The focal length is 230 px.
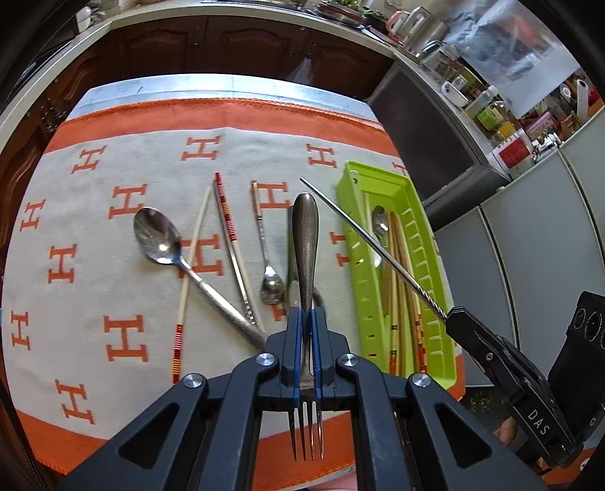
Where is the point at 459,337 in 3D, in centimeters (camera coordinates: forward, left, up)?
(11.5, -9.9, -5.0)

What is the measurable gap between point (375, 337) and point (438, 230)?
62.2 centimetres

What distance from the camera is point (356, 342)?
0.24 metres

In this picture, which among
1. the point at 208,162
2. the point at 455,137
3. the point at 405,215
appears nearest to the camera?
the point at 208,162

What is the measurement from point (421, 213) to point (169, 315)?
33.2 centimetres

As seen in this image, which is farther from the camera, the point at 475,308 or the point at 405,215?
the point at 475,308

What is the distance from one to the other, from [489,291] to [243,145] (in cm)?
70.2

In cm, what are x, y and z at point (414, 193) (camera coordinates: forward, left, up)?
(30.4, -16.6, 9.2)

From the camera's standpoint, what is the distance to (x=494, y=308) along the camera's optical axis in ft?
1.58

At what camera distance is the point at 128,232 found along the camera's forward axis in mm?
195

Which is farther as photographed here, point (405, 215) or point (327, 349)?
point (405, 215)

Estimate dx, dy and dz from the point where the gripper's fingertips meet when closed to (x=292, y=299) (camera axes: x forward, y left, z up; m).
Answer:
(0.100, 0.009, -0.008)

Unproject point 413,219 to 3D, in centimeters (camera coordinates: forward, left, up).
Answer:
(30.7, -16.2, 5.4)

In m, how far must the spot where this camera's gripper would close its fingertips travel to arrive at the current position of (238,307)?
0.10

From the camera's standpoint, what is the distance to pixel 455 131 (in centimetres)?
52.7

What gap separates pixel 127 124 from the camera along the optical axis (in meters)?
0.23

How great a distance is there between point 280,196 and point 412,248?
196 mm

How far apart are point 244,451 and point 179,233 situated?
0.22m

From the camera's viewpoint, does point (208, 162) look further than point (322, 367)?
Yes

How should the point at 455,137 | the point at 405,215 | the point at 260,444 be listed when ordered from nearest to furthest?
the point at 260,444, the point at 405,215, the point at 455,137

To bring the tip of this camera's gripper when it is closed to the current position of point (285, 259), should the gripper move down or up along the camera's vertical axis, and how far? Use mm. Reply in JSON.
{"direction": "up", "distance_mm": 31}

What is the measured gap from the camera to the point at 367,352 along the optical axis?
225mm

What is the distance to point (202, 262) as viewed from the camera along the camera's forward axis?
0.22 metres

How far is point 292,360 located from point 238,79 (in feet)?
1.60

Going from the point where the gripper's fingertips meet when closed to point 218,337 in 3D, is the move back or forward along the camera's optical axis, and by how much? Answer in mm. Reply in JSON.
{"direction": "forward", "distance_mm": 66}

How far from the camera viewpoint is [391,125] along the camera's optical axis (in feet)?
2.53

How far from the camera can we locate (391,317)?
0.26 m
